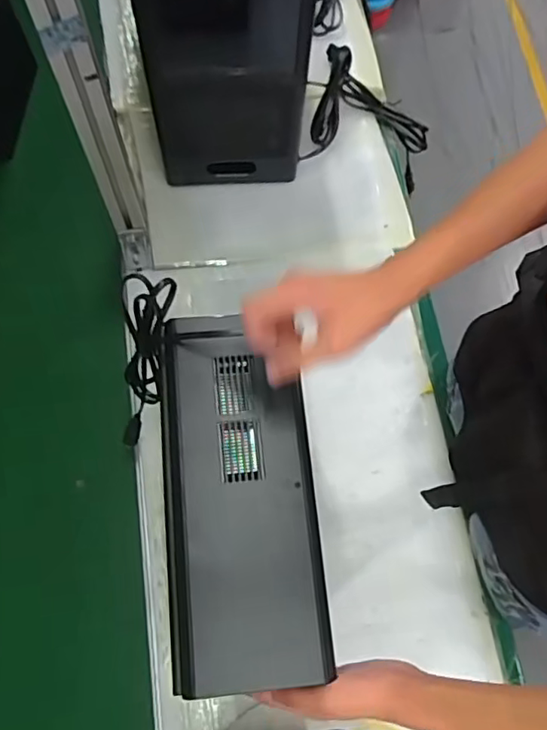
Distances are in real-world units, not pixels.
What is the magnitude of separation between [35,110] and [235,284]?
0.40m

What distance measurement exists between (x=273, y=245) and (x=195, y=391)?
37.1 cm

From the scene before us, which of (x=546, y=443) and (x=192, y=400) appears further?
(x=192, y=400)

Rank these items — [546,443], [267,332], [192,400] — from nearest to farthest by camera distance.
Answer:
[546,443], [267,332], [192,400]

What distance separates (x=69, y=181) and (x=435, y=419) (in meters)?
0.68

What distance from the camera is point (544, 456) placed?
412mm

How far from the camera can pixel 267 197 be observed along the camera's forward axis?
0.87 m

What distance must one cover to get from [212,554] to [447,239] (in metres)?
0.33

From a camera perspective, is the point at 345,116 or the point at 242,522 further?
the point at 345,116

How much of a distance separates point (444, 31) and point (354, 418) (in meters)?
1.86

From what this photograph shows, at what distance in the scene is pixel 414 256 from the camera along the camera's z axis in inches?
17.57

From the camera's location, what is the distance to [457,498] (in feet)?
1.76

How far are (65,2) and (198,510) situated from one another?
0.47 metres

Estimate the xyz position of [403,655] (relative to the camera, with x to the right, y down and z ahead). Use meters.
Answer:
(0.150, 0.336, 0.612)

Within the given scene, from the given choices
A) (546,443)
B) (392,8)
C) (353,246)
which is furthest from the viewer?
(392,8)

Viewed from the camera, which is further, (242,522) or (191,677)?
(242,522)

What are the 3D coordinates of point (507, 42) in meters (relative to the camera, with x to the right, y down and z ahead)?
(0.817, -1.110, 2.075)

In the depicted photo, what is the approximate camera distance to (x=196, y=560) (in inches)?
19.40

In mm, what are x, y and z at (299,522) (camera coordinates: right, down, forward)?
(24, 149, 508)

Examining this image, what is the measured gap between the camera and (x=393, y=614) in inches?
25.11

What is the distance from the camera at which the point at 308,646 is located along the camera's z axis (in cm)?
47.0

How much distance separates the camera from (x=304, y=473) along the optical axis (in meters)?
0.53

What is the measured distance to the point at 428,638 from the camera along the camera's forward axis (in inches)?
24.62
